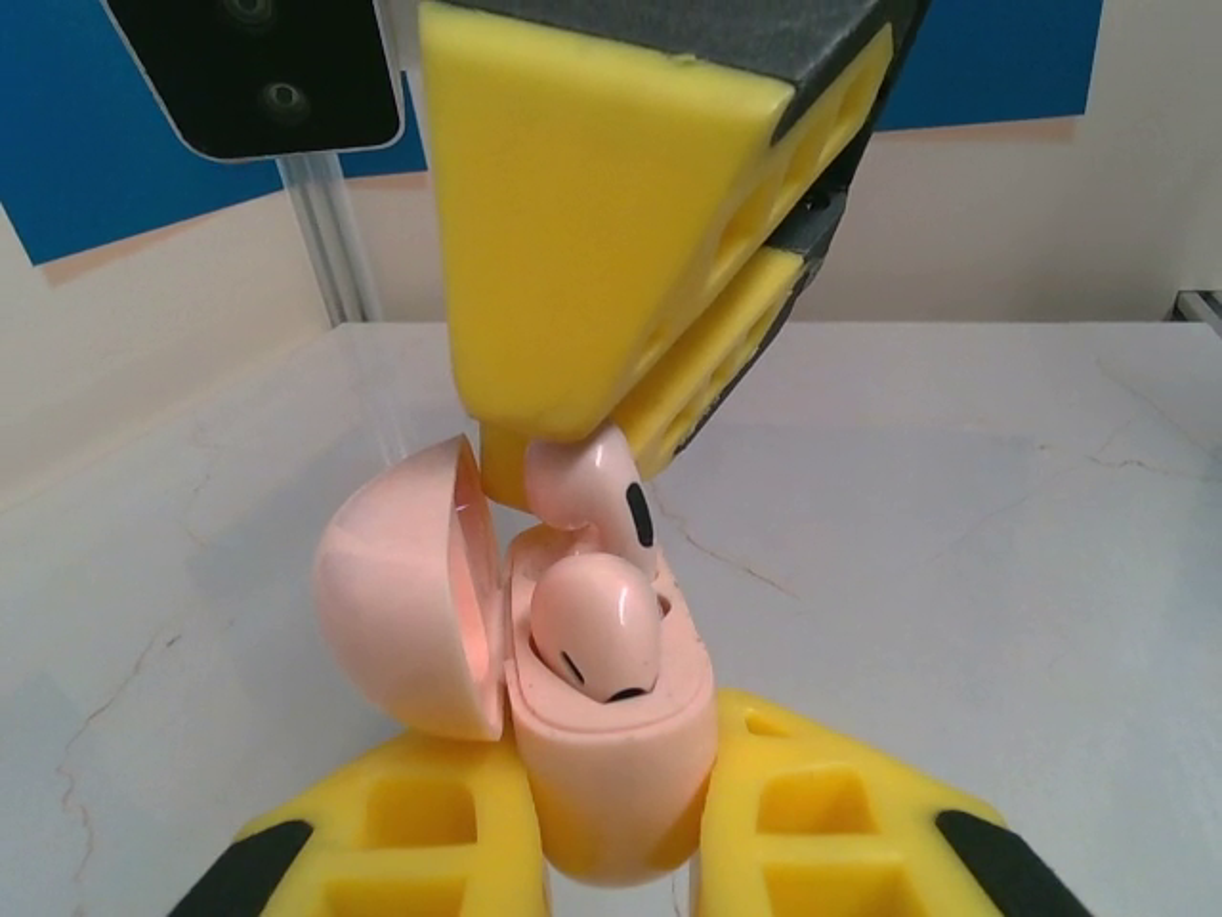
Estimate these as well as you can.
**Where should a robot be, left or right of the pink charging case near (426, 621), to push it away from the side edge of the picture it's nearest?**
left

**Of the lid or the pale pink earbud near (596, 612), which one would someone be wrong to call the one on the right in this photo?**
the lid

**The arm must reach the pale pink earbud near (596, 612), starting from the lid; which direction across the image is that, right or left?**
right

